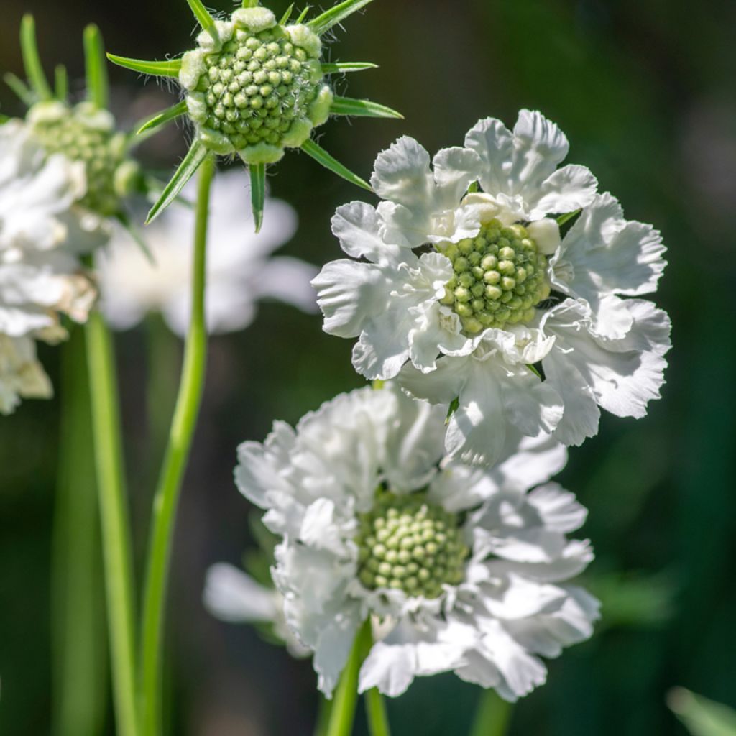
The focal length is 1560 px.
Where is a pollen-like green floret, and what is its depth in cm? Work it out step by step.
Pixel: (494, 277)
Endpoints: (463, 328), (524, 228)
Size in pixels = sqrt((524 - 463)^2 + (328 - 228)^2) = 117 px
Physical size: about 1.7 cm
Depth = focal length * physical size / size in pixels = 1560 * 1.7 / 117 = 22.7 cm
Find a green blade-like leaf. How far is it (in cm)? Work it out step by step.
Pixel: (33, 59)
Endpoints: (24, 16), (42, 98)
Size in pixels = sqrt((42 - 24)^2 + (98 - 16)^2) = 84 px
Physical size: about 1.5 cm
Depth = focal length * physical size / size in pixels = 1560 * 1.5 / 84 = 27.9 cm
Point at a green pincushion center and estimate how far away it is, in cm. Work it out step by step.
Pixel: (256, 88)
Endpoints: (213, 129), (298, 47)
Size in pixels = sqrt((298 - 213)^2 + (129 - 47)^2) = 118 px
Physical size: about 1.7 cm
Depth = focal length * physical size / size in pixels = 1560 * 1.7 / 118 = 22.5 cm
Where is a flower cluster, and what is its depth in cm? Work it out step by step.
Pixel: (418, 545)
Endpoints: (238, 448), (586, 637)
Size in pixels = sqrt((586 - 238)^2 + (637 - 448)^2) = 396 px
Physical size: about 6.1 cm
Depth = focal length * physical size / size in pixels = 1560 * 6.1 / 396 = 24.0 cm
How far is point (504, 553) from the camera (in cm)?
24.4
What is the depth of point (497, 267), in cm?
22.6
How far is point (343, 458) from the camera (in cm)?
24.2
